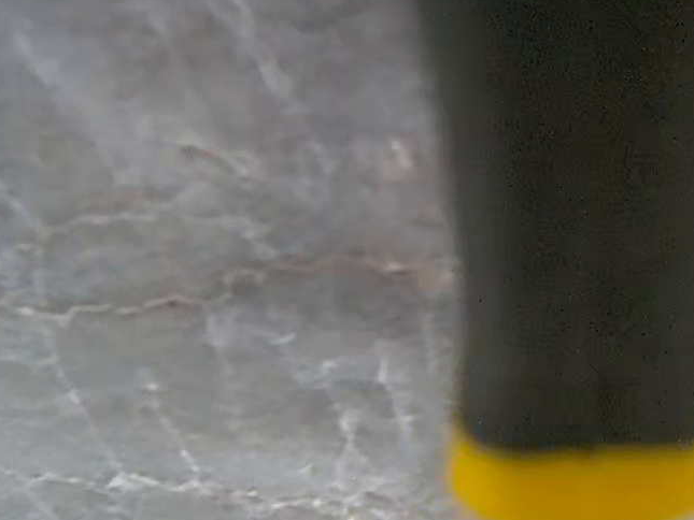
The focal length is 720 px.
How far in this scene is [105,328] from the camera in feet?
0.334

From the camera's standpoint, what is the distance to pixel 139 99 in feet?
0.263

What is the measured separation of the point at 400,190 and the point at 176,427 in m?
0.052

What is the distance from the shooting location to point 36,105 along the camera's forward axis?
0.084m

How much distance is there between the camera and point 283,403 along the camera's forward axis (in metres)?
0.102

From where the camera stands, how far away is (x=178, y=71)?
0.077 meters

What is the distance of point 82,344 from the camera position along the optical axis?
10.5cm

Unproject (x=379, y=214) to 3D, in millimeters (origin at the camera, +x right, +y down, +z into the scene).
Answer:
(4, -4, 79)

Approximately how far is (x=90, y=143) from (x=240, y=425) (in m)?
0.040

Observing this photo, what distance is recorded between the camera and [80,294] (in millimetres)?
99

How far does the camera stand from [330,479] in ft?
0.359

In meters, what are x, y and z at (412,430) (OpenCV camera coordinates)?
(0.009, 0.021, 0.099)

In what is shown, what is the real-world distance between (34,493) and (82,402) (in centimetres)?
2.6

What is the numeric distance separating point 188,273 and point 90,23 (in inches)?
1.07

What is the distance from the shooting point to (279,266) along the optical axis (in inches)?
3.46

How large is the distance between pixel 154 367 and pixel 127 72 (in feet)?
0.129

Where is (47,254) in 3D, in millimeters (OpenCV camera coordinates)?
(-31, 0, 97)
